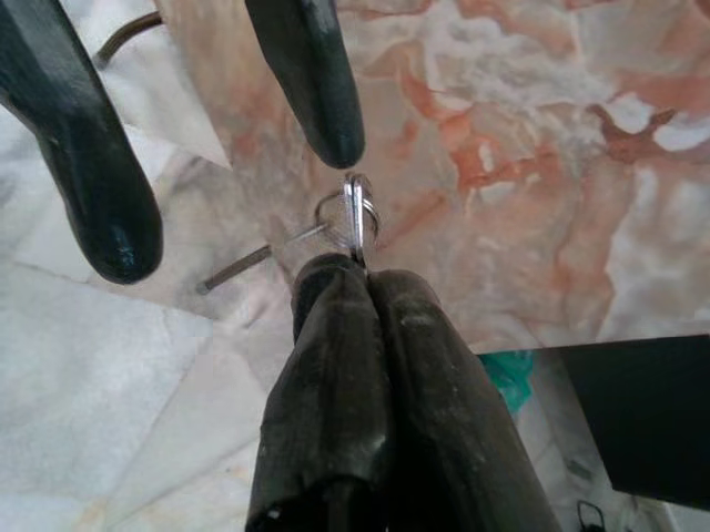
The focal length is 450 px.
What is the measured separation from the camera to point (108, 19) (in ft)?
2.80

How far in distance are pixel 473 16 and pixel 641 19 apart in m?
0.12

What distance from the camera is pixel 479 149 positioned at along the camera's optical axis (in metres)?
0.38

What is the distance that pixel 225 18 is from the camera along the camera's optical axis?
55.8cm

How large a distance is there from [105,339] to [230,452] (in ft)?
0.96

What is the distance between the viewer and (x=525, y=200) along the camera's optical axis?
365 millimetres

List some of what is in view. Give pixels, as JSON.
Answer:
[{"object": "small key ring", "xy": [352, 216]}]

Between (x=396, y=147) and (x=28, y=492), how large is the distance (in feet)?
2.33

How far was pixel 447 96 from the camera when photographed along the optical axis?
1.250ft

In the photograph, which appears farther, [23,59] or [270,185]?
[270,185]

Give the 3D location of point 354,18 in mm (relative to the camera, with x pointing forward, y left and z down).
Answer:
(421, -4, -227)

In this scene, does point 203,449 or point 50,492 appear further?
point 203,449

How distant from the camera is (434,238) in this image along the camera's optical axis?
1.463 feet

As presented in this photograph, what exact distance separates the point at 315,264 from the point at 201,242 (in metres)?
0.81

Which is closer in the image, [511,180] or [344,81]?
[344,81]

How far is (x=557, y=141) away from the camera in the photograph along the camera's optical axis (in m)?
0.33

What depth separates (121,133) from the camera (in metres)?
0.10

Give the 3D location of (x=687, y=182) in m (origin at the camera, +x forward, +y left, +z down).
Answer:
(0.284, -0.217, -0.049)
